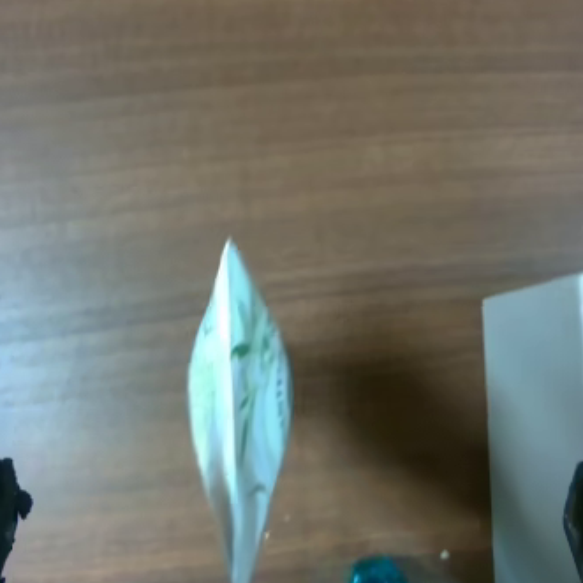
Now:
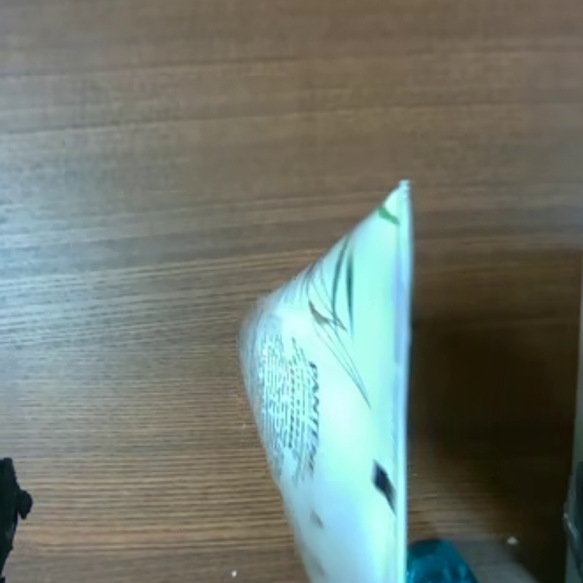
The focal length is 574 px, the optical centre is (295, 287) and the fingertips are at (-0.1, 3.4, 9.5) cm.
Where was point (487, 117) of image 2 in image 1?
[393, 195]
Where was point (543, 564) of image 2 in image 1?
[471, 576]
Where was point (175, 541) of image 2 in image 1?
[146, 572]
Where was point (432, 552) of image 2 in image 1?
[373, 565]
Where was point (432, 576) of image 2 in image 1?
out of view
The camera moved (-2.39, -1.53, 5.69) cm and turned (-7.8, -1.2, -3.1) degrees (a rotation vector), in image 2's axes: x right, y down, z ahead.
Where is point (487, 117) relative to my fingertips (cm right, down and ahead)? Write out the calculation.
Match in image 1: (393, 195)
Lens distortion: small
Corrected for the turn = (393, 195) rotated by (7.8, 1.2, 3.1) degrees = (416, 118)
Disparity in x = 416 - 487 = -71 px
Pixels from centre = 416 - 295 = 121 px
Depth = (focal length × move right - pixels from centre × move ahead) / disparity = (574 × (-2.39) - 121 × 5.69) / (-71) = (-1371.86 - 688.49) / (-71) = -2060.35 / (-71) = 29.0 cm
Right of the camera = (x - centre x) × depth / focal length = (487 - 295) × 29.0 / 574 = 9.7 cm
Down from the camera = (y - centre y) × depth / focal length = (117 - 287) × 29.0 / 574 = -8.6 cm
Offset = (right, down, depth) - fingertips = (9.7, -8.6, 29.0) - (-0.1, 3.4, 9.5) = (9.8, -12.0, 19.5) cm
Would closing now pinch that exact spot? no
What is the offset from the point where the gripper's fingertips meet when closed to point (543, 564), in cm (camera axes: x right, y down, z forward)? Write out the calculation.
Match in image 1: (471, 576)
Lens distortion: small
Corrected for the turn = (471, 576) rotated by (7.8, 1.2, 3.1) degrees = (461, 494)
Disparity in x = 461 - 543 = -82 px
Pixels from centre = 461 - 295 = 166 px
Depth = (focal length × move right - pixels from centre × move ahead) / disparity = (574 × (-2.39) - 166 × 5.69) / (-82) = (-1371.86 - 944.54) / (-82) = -2316.4 / (-82) = 28.2 cm
Right of the camera ≈ 12.4 cm
Down from the camera ≈ 13.9 cm
Offset = (right, down, depth) - fingertips = (12.4, 13.9, 28.2) - (-0.1, 3.4, 9.5) = (12.5, 10.5, 18.7) cm
Would closing now pinch that exact spot? no
